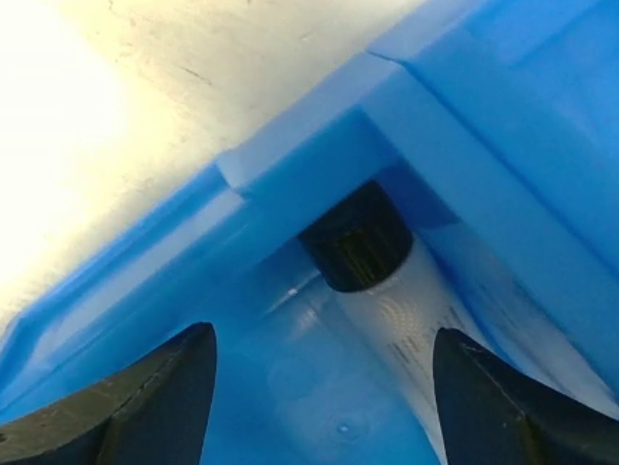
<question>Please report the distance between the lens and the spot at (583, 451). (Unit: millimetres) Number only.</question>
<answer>65</answer>
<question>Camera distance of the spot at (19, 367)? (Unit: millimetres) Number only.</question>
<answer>137</answer>
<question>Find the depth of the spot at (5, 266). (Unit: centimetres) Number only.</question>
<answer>16.4</answer>
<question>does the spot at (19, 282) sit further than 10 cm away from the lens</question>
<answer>Yep</answer>
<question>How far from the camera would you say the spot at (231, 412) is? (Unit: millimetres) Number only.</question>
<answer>193</answer>
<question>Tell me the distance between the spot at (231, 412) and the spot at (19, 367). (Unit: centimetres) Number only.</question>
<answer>7.7</answer>
